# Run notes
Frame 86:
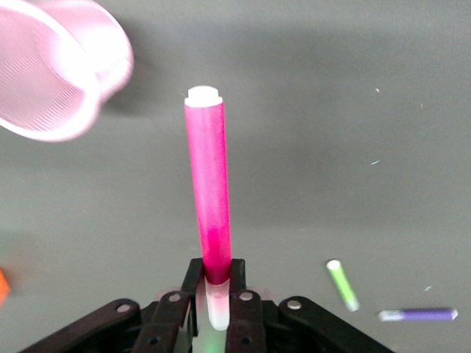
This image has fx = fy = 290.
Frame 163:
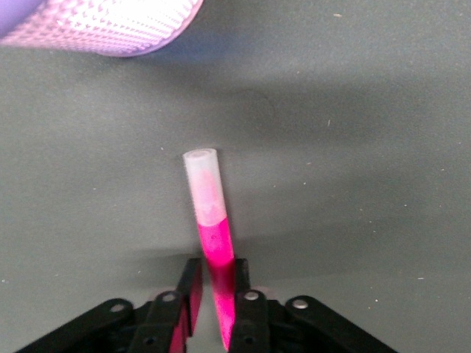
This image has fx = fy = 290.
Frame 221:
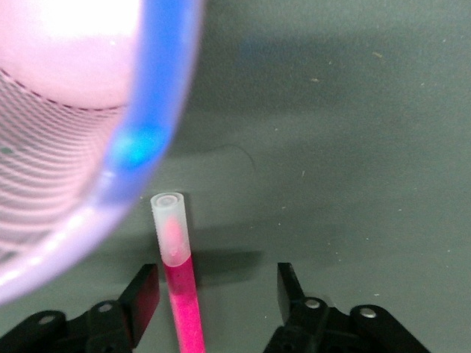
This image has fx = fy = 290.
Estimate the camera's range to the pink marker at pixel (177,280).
15.5 centimetres.
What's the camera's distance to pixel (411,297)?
19.5 centimetres.
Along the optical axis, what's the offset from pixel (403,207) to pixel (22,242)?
-7.5 centimetres.
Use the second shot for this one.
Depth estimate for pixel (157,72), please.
12.8 centimetres.
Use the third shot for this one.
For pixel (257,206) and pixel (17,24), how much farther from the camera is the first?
4.7 centimetres.
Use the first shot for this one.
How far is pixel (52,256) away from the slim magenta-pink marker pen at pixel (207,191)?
40.7 centimetres.
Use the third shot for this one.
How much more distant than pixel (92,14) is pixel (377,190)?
4.9 centimetres.
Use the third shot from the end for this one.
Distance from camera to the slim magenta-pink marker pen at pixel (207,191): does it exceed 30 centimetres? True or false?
False.
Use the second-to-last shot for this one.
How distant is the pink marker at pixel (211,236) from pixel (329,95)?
8.8 centimetres.
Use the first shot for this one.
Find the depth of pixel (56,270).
43.8 centimetres.
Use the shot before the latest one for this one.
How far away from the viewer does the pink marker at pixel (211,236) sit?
14.8 centimetres.
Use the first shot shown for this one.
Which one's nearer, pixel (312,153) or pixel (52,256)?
Pixel (312,153).
